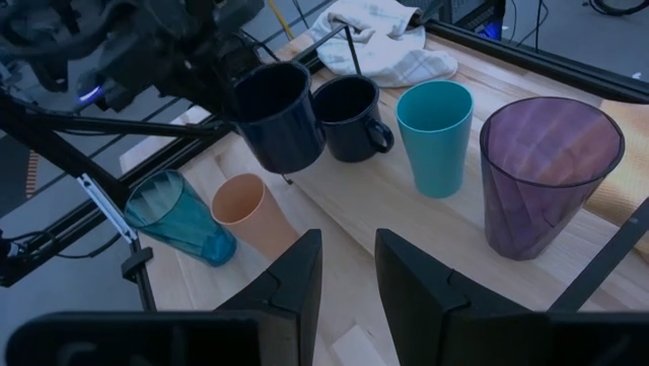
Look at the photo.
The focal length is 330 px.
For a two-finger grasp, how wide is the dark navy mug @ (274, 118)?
8.5 cm

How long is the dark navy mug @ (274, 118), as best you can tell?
12.4 cm

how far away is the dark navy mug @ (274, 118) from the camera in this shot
32.3 cm

